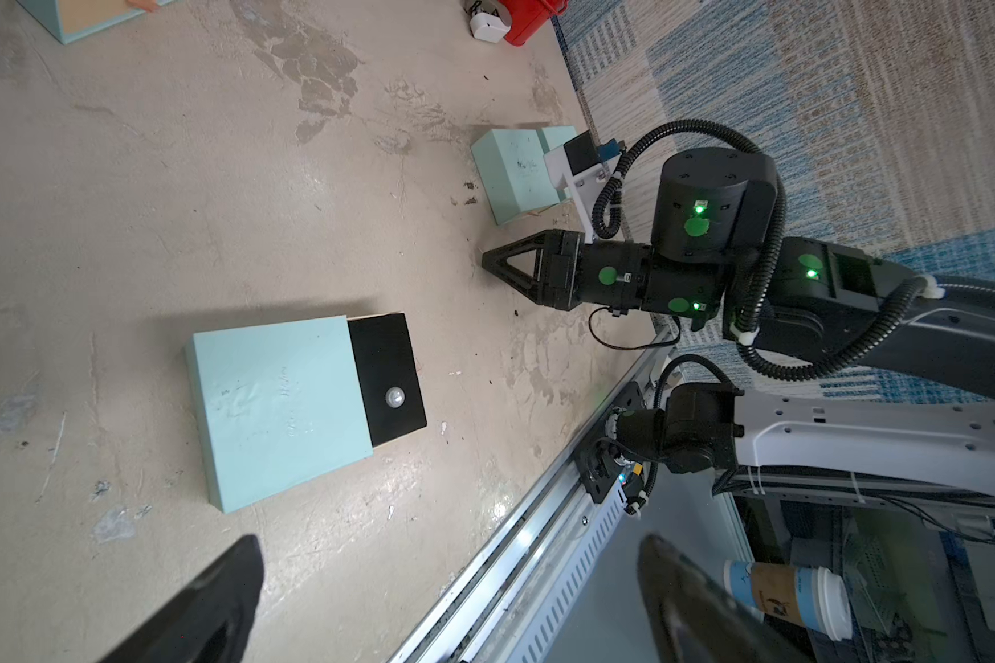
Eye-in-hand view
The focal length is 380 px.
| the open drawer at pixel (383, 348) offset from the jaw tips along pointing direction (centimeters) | 18.2 |
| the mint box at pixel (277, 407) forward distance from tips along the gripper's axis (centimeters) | 11.6 |
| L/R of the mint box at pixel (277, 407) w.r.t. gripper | left |
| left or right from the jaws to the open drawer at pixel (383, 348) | left |
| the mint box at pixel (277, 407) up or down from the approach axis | down |
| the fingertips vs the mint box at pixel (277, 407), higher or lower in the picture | lower |
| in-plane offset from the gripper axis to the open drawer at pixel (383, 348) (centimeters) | 5.1 left, 4.8 down |
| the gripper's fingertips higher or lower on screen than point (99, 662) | higher |
